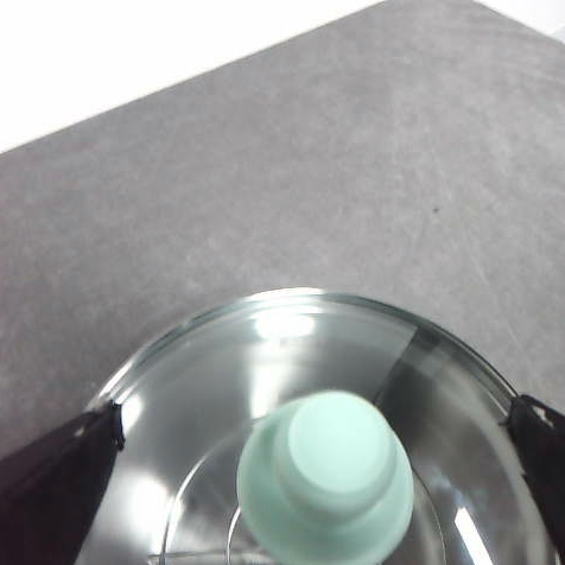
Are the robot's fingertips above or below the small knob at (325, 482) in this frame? Above
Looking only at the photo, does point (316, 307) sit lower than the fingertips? No
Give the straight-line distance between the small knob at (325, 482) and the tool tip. Approximately 18 millimeters
